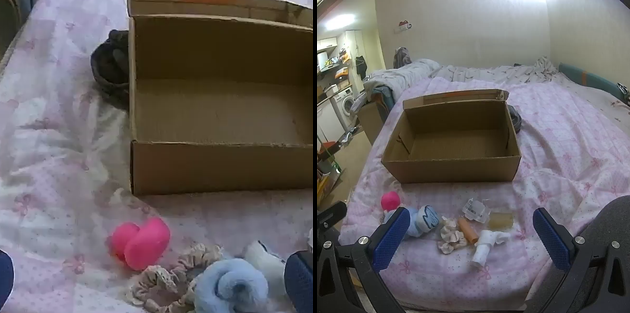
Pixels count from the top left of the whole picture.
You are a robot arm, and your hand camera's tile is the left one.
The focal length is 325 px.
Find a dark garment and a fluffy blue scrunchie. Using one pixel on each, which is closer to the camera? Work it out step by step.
Dark garment: at (110, 61), depth: about 45.0 cm
Fluffy blue scrunchie: at (226, 296), depth: about 20.0 cm
Comparison: 20.0 < 45.0
Answer: fluffy blue scrunchie
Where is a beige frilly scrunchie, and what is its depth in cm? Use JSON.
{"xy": [168, 284], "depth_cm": 23.5}
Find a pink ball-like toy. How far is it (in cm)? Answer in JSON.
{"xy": [142, 242], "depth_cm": 25.8}
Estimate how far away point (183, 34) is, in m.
0.373
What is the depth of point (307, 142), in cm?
38.8
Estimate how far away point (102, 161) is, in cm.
36.4
